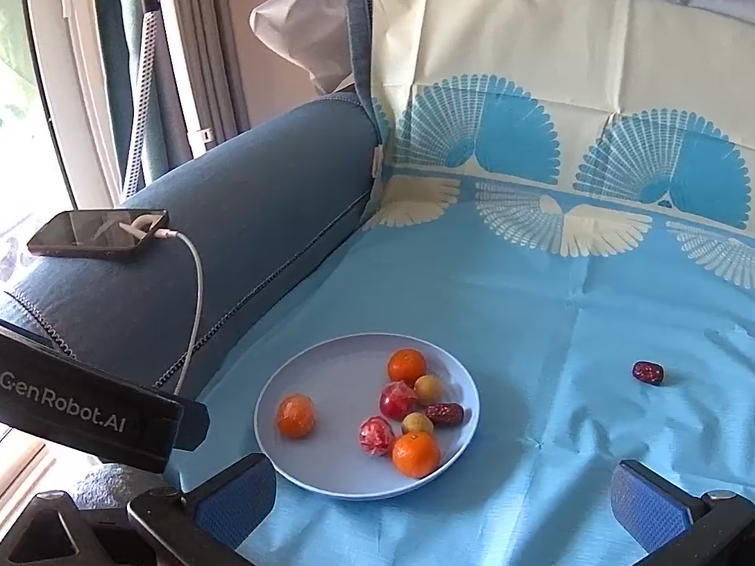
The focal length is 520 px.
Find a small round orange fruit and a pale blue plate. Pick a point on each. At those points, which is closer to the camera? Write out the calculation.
Small round orange fruit: pixel (295, 417), depth ≈ 43.5 cm
Pale blue plate: pixel (342, 373), depth ≈ 50.6 cm
Comparison: 43.5 < 50.6
Answer: small round orange fruit
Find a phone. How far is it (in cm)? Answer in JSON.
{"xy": [75, 232], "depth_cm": 43.1}
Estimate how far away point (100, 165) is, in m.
1.019
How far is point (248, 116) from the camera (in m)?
1.134
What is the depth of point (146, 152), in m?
0.863
